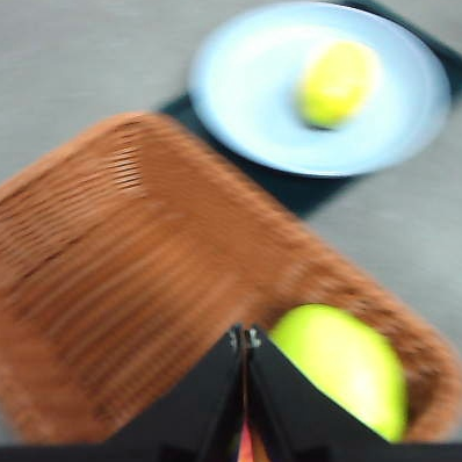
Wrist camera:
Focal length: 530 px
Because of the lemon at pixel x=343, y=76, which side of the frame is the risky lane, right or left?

right

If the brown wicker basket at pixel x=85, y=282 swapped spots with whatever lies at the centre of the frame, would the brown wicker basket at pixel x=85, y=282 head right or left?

right

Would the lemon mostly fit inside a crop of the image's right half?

yes

